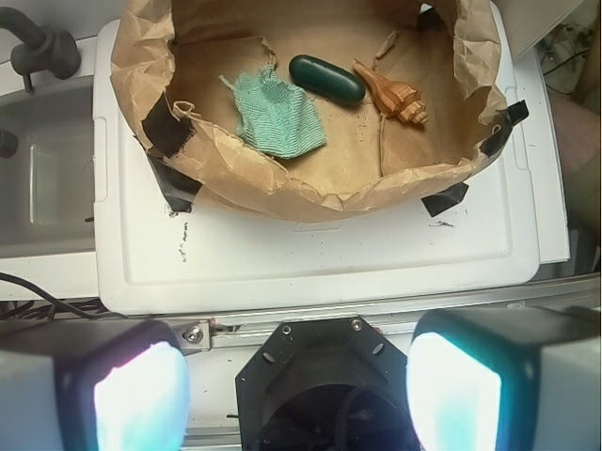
Drag the sink @ [46, 178] horizontally toward the nearest side edge of the frame. Which of its sides is at the front, left or right? Answer in JSON.
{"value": "left"}

If this picture were projected onto a translucent screen, which side would the sink @ [46, 178] be on for someone watching from behind it: left or right? Answer in JSON.
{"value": "right"}

